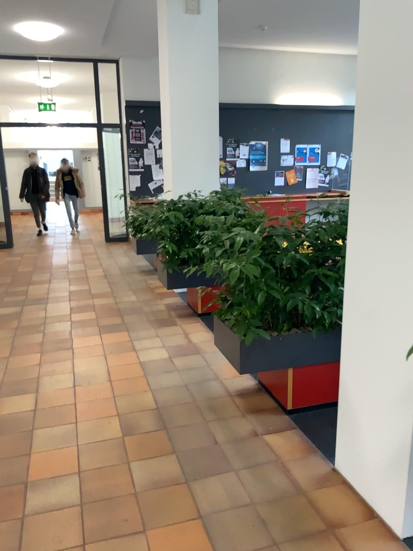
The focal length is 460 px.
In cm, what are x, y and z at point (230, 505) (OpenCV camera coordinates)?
(11, 107, 207)

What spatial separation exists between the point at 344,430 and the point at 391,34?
1726mm

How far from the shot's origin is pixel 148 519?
202 centimetres

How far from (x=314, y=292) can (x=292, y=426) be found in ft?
2.64

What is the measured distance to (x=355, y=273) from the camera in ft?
6.59

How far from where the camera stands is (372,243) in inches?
74.5

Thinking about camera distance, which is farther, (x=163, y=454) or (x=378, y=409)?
(x=163, y=454)

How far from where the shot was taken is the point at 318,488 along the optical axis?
218 cm

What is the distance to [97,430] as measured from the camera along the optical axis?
8.81 ft

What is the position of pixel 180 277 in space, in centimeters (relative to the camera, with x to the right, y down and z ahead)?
(-26, 8, 474)

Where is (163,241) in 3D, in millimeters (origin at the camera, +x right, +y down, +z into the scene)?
(-424, -286, 4621)

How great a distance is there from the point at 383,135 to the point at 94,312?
3.63m

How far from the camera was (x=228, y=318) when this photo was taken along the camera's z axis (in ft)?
8.84

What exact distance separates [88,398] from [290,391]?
1.33 m

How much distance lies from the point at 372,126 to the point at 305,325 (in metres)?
1.35

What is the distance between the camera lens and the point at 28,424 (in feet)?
9.09

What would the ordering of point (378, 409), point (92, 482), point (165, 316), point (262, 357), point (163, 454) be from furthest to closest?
point (165, 316) → point (262, 357) → point (163, 454) → point (92, 482) → point (378, 409)

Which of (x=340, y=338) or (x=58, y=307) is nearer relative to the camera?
(x=340, y=338)

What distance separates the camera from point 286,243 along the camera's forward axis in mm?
2701

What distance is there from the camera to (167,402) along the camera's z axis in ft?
9.84

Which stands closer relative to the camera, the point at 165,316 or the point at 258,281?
the point at 258,281

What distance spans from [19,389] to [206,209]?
182 cm

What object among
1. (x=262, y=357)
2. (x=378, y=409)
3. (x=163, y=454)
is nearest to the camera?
(x=378, y=409)
